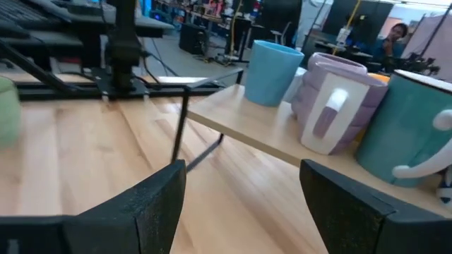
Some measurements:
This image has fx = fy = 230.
As a shutter curtain closes across the frame starting from the right, which is hidden last, the white handle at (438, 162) or the blue mug at (275, 60)?
the blue mug

Suppose the robot wants the white handle to leave its view as fast as possible. Should it rotate the camera left or right?
left

If something were placed exactly halfway between the blue mug at (275, 60) and the green mug at (10, 104), would it appear to the left of the blue mug at (275, 60)?
yes

If the image were rotated 180 degrees, which side would the green mug at (10, 104) be on, left or right?
right

Assuming identical actual sizes, which would cover more pixels: the green mug at (10, 104) or the white handle?
the white handle

